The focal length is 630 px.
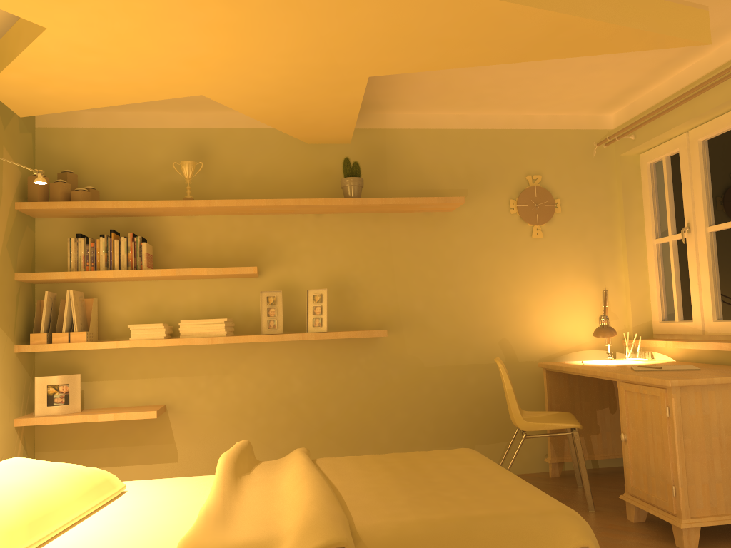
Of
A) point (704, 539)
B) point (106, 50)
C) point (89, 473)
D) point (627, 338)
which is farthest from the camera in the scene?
point (627, 338)

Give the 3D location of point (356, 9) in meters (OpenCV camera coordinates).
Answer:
(-0.03, -0.96, 2.30)

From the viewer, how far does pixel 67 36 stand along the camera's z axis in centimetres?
241

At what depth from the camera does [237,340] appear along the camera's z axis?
365 cm

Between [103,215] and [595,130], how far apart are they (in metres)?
3.30

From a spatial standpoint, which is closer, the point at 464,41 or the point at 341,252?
the point at 464,41

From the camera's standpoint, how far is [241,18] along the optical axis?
2335mm

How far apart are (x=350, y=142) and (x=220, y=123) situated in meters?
0.84

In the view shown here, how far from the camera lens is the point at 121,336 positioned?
3853mm

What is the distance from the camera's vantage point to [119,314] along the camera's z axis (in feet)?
12.7

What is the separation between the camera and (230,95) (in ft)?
10.2

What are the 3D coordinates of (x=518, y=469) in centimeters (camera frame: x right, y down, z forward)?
(100, 127, 412)

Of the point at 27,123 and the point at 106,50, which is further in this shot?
the point at 27,123

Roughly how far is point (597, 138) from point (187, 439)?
3376mm

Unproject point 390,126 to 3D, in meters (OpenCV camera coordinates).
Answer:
(0.16, -0.98, 4.20)

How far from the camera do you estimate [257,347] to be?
3.96m

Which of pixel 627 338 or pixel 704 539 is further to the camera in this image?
pixel 627 338

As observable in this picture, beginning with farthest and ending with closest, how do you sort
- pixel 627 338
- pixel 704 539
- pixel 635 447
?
pixel 627 338 → pixel 635 447 → pixel 704 539

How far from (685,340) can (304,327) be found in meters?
2.34

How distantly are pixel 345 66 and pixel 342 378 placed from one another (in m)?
1.99

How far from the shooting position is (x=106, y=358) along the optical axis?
151 inches

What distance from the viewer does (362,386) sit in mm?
4031

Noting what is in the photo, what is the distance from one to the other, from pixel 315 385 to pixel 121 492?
5.32 feet
